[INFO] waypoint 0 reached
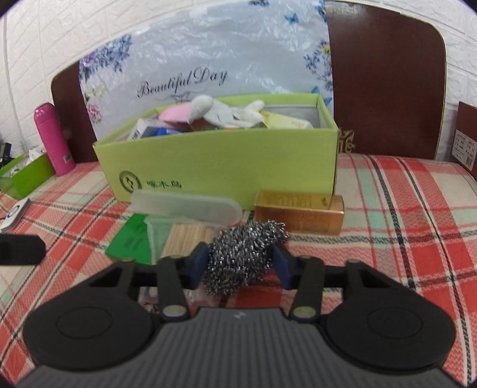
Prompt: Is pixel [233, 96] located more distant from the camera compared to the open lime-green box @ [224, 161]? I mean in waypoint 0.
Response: yes

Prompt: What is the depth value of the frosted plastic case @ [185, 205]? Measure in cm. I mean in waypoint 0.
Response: 23.2 cm

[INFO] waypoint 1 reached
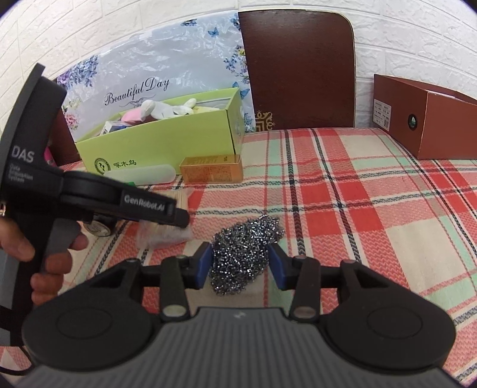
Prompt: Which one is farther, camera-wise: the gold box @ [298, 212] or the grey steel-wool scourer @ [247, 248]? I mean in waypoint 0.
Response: the gold box

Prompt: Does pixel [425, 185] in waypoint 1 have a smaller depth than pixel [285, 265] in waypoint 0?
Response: no

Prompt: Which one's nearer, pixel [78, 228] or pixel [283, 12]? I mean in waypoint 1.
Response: pixel [78, 228]

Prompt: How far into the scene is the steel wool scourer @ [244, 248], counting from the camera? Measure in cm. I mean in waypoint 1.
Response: 13.6 cm

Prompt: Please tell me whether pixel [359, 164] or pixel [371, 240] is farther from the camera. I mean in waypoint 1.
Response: pixel [359, 164]

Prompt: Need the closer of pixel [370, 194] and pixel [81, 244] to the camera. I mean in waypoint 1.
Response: pixel [81, 244]

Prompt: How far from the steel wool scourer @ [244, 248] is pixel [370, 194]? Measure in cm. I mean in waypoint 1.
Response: 18.4 cm

